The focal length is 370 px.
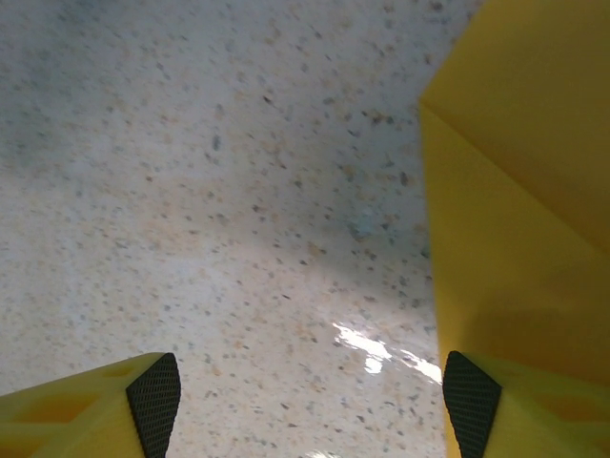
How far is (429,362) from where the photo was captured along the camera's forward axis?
0.112 m

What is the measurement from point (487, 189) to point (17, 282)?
0.896 feet

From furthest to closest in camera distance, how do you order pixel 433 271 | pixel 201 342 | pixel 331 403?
pixel 201 342 > pixel 331 403 > pixel 433 271

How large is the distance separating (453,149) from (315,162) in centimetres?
4.3

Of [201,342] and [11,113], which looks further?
[11,113]

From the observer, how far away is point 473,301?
0.092 m

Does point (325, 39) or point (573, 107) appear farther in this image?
point (325, 39)

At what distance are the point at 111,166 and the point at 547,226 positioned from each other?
172 mm

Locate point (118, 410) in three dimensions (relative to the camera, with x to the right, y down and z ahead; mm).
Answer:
(-34, 32, 66)

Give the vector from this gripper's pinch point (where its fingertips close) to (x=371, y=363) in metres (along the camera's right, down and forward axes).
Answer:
(0.020, 0.008, 0.028)

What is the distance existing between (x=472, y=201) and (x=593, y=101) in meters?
0.032

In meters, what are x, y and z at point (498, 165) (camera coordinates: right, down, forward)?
(0.045, -0.016, 0.086)

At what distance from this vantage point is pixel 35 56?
7.42 inches

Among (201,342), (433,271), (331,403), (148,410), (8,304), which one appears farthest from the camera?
(8,304)

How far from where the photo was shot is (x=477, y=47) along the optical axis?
93mm

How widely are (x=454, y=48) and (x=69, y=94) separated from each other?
0.176m

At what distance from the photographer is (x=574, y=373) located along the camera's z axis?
0.083 meters

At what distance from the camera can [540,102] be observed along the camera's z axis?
0.270 feet

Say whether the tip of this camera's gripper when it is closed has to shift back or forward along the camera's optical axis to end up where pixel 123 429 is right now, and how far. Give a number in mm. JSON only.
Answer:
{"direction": "back", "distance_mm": 26}

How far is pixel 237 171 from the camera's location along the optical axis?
0.448ft

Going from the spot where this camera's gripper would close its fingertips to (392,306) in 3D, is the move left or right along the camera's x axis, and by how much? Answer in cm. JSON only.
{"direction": "right", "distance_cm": 2.5}

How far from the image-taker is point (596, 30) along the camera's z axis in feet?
0.262

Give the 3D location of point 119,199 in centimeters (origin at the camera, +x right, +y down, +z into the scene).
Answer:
(-8.7, -1.5, 17.2)

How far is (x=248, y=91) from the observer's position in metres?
0.129

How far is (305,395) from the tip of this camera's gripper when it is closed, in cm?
5.0

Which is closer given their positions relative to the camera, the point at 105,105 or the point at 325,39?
the point at 325,39

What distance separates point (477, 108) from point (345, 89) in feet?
0.128
